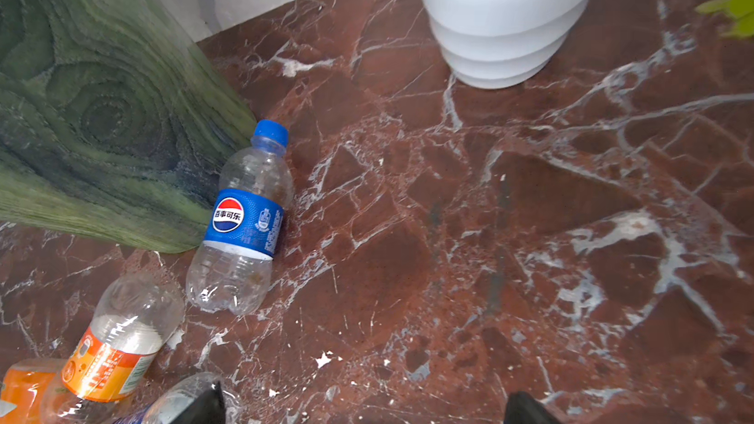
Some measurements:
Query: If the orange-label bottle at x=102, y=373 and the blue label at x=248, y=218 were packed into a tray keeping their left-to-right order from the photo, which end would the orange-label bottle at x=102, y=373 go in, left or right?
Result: left
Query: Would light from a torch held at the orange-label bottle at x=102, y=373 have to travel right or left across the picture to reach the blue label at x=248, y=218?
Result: right
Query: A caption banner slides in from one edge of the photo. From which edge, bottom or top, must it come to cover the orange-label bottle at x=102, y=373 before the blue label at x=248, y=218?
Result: bottom
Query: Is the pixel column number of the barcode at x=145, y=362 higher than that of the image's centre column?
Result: no
